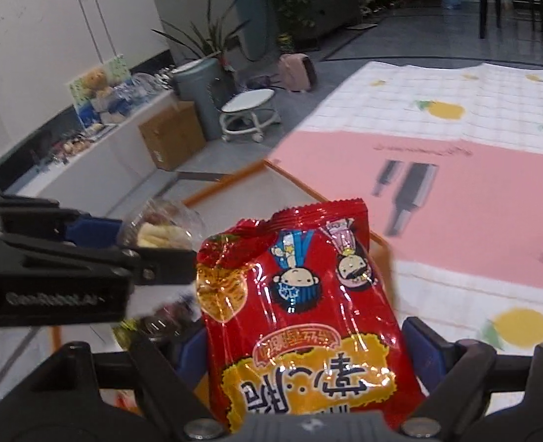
Q: distance from camera to the spot at x=460, y=87? Roughly is fine.
A: 73 centimeters.
Q: Find the distance between the spot at x=531, y=45 and the camera. Roughly is fine.
A: 218 centimeters.
Q: Could you check if the spot at x=466, y=282 is closer to the camera than 50 centimeters?
A: Yep.
Q: Find the distance between the spot at x=530, y=141 and the camera. Roughly is fine.
A: 51 centimeters.
Q: Camera-to-spot at x=265, y=119 range? Roughly is fine.
A: 174 centimeters.
Q: I'm trying to figure out if the spot at x=141, y=121 or the spot at x=220, y=187 is closer to the camera. Which?
A: The spot at x=220, y=187.
Q: The spot at x=466, y=282 is how far from the spot at x=265, y=119? Roughly is fine.
A: 152 centimeters.
